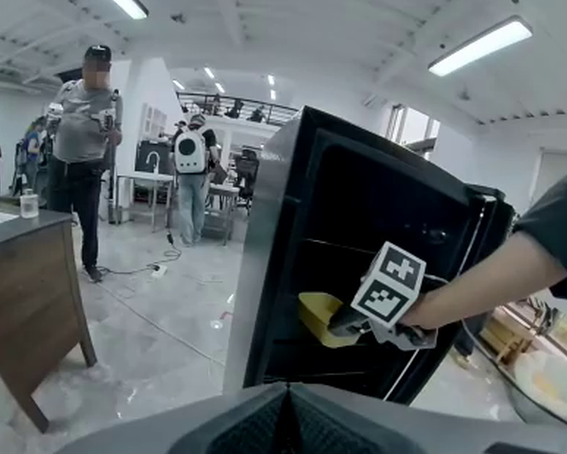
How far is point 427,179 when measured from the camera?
304 millimetres

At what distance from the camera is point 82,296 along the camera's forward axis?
1.216 meters

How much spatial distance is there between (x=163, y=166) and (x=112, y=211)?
104.6cm

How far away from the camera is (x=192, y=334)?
3.945 ft

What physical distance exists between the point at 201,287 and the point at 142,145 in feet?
8.879

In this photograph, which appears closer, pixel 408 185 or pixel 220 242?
pixel 408 185

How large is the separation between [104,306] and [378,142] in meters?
1.747

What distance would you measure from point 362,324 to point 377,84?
3660mm

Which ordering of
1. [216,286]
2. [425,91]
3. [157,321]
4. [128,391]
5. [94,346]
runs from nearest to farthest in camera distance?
[128,391], [94,346], [157,321], [216,286], [425,91]

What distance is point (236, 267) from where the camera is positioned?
2383mm

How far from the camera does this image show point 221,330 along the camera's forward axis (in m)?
1.319

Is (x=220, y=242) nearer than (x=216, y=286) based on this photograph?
No

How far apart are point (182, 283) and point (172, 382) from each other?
104.6cm

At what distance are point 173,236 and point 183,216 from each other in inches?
13.88

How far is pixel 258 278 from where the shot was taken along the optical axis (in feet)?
1.066

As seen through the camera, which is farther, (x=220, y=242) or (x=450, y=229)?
(x=220, y=242)

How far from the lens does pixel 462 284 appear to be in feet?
0.802

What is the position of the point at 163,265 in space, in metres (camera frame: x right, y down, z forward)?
(-1.193, 0.348, 2.004)

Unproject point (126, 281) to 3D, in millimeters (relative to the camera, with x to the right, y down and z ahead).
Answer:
(-1307, 404, 1562)

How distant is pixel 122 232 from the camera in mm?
2620

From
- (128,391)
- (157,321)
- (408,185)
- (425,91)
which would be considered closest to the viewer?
(408,185)

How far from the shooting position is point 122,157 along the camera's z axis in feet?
9.624

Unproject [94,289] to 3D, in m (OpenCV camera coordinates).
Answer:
(-1.462, 0.409, 1.340)
